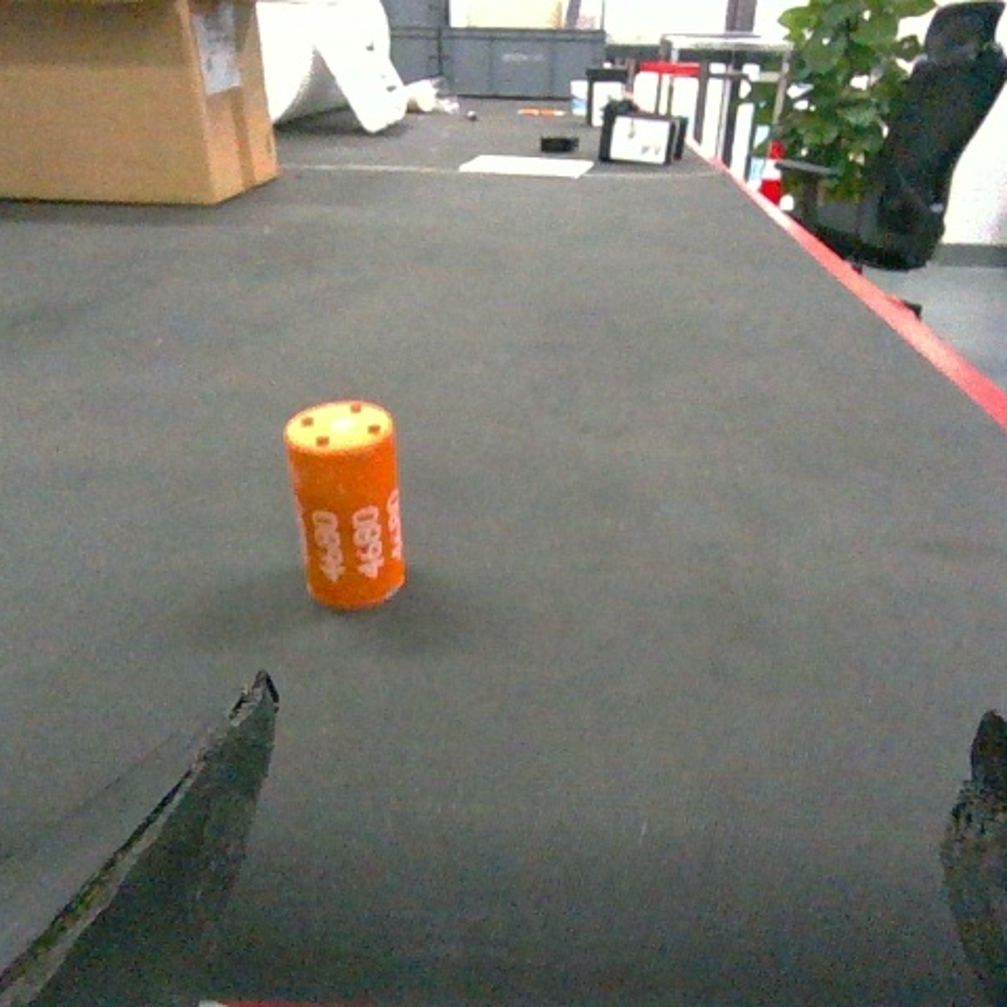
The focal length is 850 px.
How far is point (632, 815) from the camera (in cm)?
29.1
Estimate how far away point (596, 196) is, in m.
1.260
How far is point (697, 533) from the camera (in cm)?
43.9
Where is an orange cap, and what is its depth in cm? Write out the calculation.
Position in the image: (347, 506)
Opposite edges: (336, 401), (355, 610)
Apparent size = √((355 - 336)² + (610 - 401)²) = 210 px
Actual size ≈ 9.2 cm
Distance = focal length · actual size / apparent size = 850 · 9.2 / 210 = 37.2 cm
